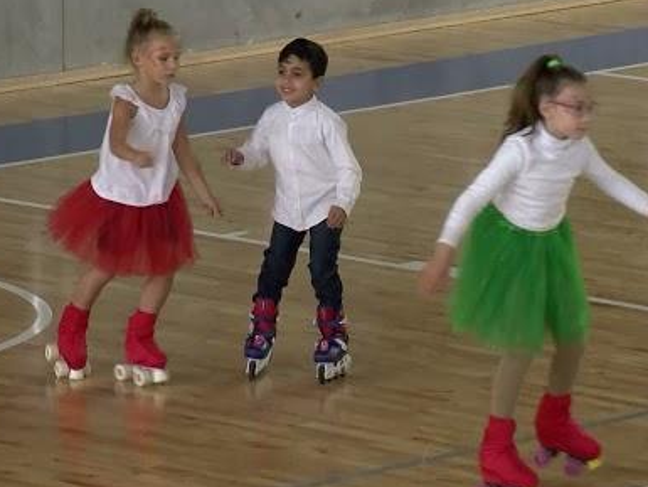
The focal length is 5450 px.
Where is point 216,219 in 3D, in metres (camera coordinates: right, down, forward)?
(-0.47, -0.10, 23.53)

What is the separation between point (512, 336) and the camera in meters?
15.4

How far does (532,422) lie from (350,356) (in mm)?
1788

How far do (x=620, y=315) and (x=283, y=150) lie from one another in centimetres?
250

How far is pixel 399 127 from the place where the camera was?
92.4 ft

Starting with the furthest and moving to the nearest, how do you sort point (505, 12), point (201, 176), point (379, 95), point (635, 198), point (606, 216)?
1. point (505, 12)
2. point (379, 95)
3. point (606, 216)
4. point (201, 176)
5. point (635, 198)

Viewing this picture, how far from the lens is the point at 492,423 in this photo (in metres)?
15.5

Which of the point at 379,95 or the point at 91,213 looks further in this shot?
the point at 379,95

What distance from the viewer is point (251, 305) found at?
66.2ft

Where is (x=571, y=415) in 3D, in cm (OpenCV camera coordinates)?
(79, 55, 1733)

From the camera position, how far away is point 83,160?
1034 inches

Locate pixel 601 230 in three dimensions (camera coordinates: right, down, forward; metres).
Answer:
(1.20, -0.06, 23.55)

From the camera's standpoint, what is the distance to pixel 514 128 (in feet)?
51.5

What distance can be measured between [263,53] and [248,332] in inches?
528

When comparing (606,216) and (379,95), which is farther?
(379,95)

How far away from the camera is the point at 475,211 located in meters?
15.2

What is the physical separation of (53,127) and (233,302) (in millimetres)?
7534

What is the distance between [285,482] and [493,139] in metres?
11.7

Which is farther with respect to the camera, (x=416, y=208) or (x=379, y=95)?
(x=379, y=95)

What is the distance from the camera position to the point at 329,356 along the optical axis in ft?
60.4

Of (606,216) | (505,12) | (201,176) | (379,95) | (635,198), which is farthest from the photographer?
(505,12)

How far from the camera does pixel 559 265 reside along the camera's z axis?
15636 millimetres

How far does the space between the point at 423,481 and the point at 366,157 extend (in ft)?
34.8
